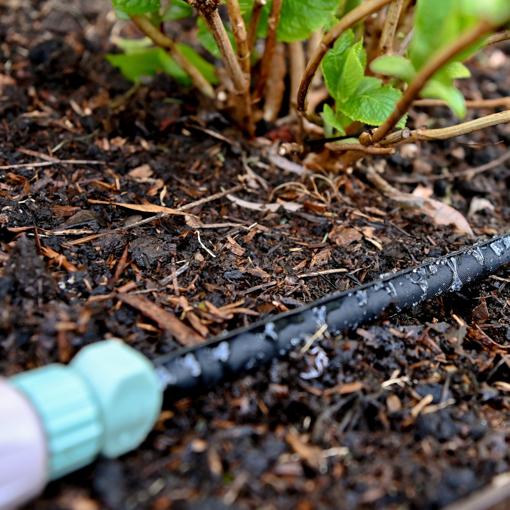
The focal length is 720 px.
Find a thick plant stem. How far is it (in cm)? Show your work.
Location: (424, 80)
Opposite edges: (363, 144), (484, 21)
Span in the image = √((484 − 363)² + (144 − 21)²) = 173 px
Real span ≈ 5.9 cm
Distance = focal length × real span / span in the image = 720 × 5.9 / 173 = 24.6 cm
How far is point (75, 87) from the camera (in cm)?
42.1
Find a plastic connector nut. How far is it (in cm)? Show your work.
Location: (121, 392)
Opposite edges: (105, 341), (137, 445)
Span in the image = √((137 − 105)² + (445 − 341)²) = 109 px
Real span ≈ 3.5 cm
Distance = focal length × real span / span in the image = 720 × 3.5 / 109 = 23.1 cm
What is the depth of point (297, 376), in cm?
26.6
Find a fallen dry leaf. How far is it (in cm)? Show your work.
Location: (421, 204)
Opposite edges: (367, 177), (473, 233)
Span in the image = √((473 − 367)² + (233 − 177)²) = 120 px
Real span ≈ 6.4 cm
Distance = focal length × real span / span in the image = 720 × 6.4 / 120 = 38.4 cm
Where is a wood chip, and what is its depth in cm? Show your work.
Location: (162, 319)
Opposite edges: (118, 292), (200, 341)
Span in the image = √((200 − 118)² + (341 − 292)²) = 96 px
Real span ≈ 3.7 cm
Distance = focal length × real span / span in the image = 720 × 3.7 / 96 = 27.8 cm
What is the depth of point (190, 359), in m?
0.249
